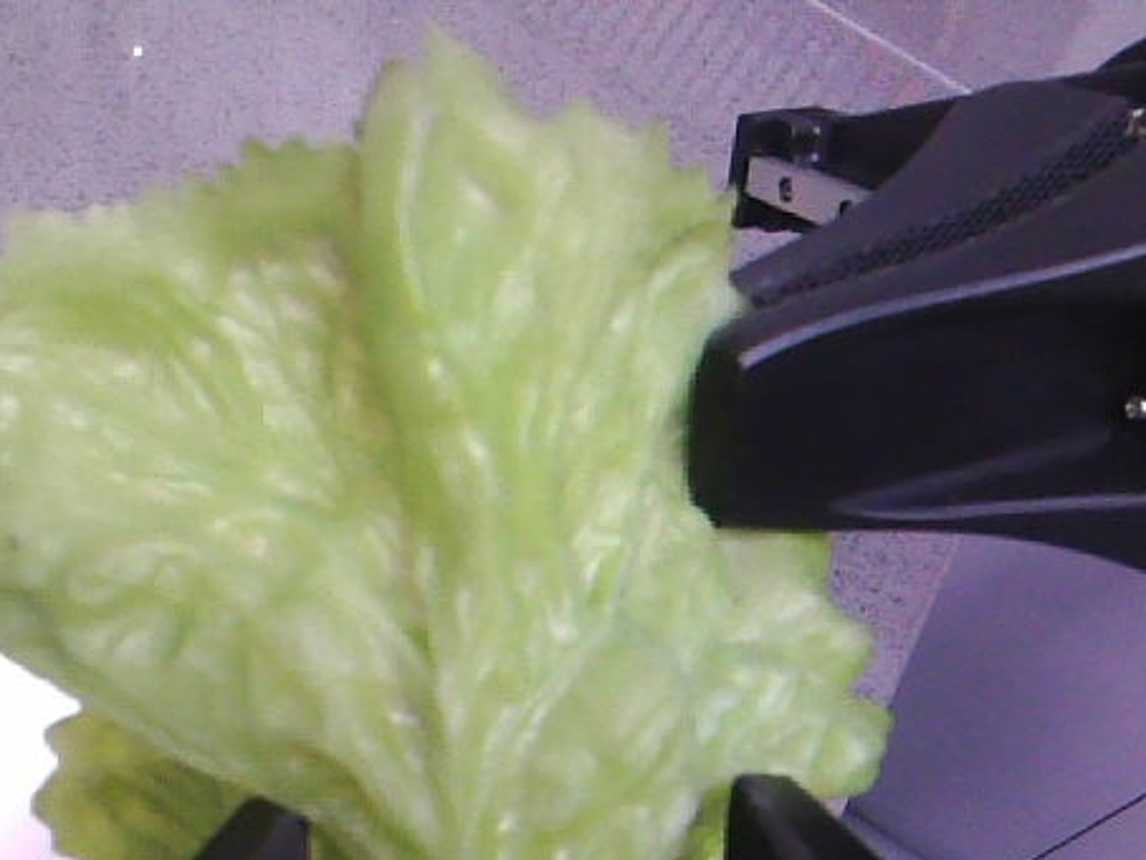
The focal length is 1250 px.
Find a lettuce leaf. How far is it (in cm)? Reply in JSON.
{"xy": [289, 448], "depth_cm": 12.3}
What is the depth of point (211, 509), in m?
0.118
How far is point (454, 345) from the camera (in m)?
0.117
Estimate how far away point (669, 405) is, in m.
0.136
